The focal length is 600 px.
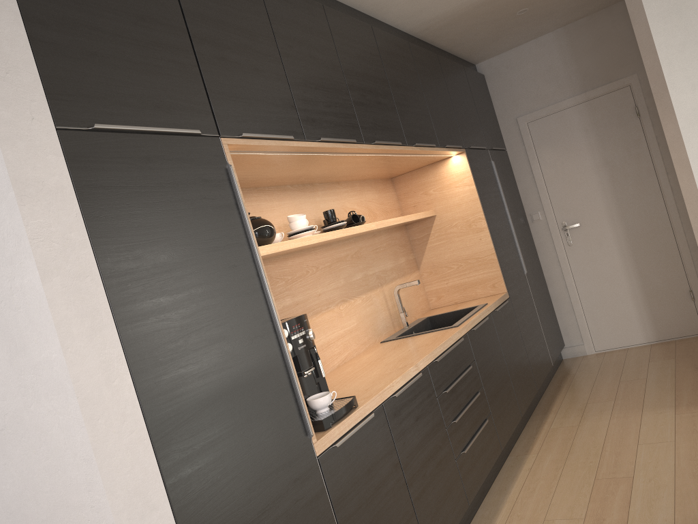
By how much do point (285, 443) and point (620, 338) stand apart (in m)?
4.07

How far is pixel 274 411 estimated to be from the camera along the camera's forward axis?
6.09 ft

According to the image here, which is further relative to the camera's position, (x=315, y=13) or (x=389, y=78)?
(x=389, y=78)

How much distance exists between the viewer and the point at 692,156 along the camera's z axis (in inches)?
129

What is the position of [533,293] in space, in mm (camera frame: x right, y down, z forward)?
(1473, 253, 4829)

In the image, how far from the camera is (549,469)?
10.7 ft

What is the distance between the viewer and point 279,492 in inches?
70.2

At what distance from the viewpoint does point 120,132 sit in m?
1.62

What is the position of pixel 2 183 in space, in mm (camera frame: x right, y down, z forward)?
(-761, -171, 1327)

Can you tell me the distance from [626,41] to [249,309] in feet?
13.9

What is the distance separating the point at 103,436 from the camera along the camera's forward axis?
135 cm

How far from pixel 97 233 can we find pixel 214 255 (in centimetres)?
40

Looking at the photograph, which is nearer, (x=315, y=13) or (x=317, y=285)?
(x=315, y=13)

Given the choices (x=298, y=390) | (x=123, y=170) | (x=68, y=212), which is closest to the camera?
(x=68, y=212)

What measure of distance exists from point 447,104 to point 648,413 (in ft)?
7.66

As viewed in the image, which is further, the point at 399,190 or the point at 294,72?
the point at 399,190

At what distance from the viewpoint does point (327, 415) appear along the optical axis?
2.14 metres

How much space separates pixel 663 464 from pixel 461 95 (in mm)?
2799

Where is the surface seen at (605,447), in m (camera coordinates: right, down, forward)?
(1.41, 1.01, 3.31)

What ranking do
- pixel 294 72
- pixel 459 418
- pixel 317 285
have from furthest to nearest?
1. pixel 317 285
2. pixel 459 418
3. pixel 294 72

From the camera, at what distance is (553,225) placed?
520 centimetres

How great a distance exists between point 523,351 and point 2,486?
3403mm
